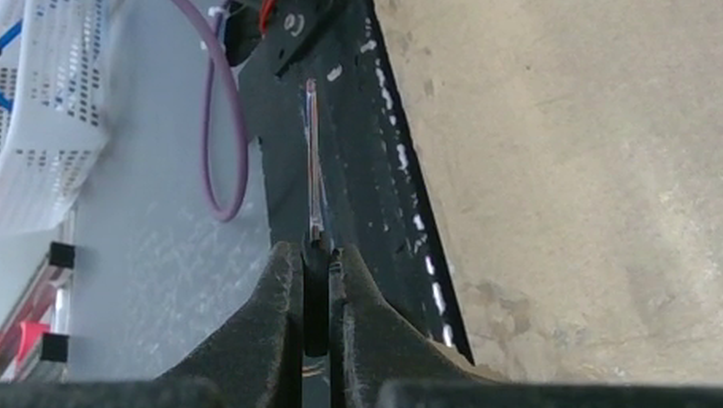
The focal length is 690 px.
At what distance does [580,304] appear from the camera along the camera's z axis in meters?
0.227

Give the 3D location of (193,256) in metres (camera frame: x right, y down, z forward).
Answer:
(-0.118, 0.036, 0.475)

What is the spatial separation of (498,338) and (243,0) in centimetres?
33.8

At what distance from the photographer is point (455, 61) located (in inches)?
11.91

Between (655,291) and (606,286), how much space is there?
17 millimetres

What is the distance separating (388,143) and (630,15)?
12.5cm

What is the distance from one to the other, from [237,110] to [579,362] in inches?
11.64

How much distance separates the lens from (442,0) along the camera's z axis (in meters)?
0.319

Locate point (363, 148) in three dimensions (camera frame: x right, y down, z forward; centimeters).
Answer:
(0.0, -2.8, 34.2)

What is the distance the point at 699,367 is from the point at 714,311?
0.016 meters

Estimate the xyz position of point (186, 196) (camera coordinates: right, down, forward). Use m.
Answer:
(-0.132, -0.006, 0.513)

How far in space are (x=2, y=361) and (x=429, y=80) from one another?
2.454ft

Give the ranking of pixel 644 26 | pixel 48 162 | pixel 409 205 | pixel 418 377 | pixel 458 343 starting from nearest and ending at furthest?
pixel 418 377 → pixel 644 26 → pixel 458 343 → pixel 409 205 → pixel 48 162

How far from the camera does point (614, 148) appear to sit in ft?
0.750

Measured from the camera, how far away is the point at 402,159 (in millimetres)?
315

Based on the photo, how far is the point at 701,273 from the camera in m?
0.197

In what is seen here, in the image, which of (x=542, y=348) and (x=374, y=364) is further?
(x=542, y=348)

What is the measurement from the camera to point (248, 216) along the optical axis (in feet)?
1.378

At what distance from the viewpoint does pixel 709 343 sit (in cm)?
19.2

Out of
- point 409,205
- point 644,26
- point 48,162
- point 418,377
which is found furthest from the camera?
point 48,162

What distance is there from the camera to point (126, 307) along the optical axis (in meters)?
0.571

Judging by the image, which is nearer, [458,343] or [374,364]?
[374,364]

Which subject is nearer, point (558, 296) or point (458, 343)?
point (558, 296)
